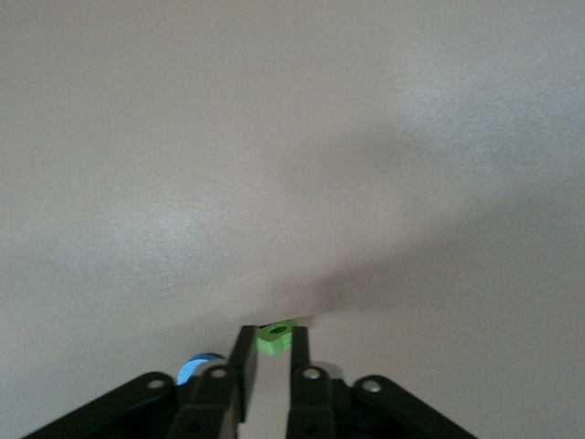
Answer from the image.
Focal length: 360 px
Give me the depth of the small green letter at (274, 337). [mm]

195 millimetres

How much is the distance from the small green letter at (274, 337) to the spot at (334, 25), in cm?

17.7 centimetres

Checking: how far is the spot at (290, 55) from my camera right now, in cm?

20.1 centimetres

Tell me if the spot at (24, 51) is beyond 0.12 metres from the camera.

Yes

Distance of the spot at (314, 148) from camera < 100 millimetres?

No

